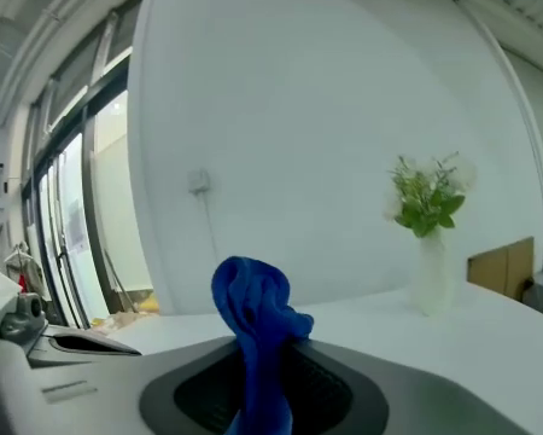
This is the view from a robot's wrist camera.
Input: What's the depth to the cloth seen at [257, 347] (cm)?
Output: 8.2 centimetres
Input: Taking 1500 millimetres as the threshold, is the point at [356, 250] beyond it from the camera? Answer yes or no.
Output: no
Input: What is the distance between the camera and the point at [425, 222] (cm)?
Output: 26.3 centimetres
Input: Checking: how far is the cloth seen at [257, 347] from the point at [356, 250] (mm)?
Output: 617 millimetres
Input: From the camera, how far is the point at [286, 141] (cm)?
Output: 66.2 centimetres
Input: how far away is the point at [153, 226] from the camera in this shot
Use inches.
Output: 29.3 inches
